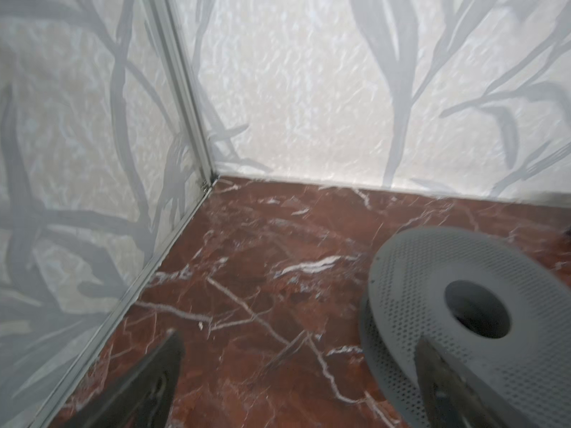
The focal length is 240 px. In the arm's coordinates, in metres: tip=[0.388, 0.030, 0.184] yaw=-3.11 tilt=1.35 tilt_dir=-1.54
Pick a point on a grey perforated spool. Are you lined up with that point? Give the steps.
Grey perforated spool: at (438, 266)
Where the gripper would land if lowered vertically: below the picture
Error right in the picture ≈ 0.155 m
Error up in the picture ≈ 0.124 m
Picture right, in the arm's axes = (cos(yaw), sin(yaw)) = (cos(-3.11), sin(-3.11)) = (-1.000, -0.032)
Picture up, in the arm's axes = (-sin(yaw), cos(yaw)) = (0.032, -1.000)
Move = error right * picture right + error up * picture up = 0.155 * (-1.000, -0.032) + 0.124 * (0.032, -1.000) = (-0.151, -0.129) m
Target = tip + move = (0.388, 0.030) + (-0.151, -0.129) = (0.237, -0.099) m
Length of the move = sqrt((-0.151)^2 + (-0.129)^2) = 0.199 m
Lined up (within 0.02 m)? 0.199 >= 0.02, so no
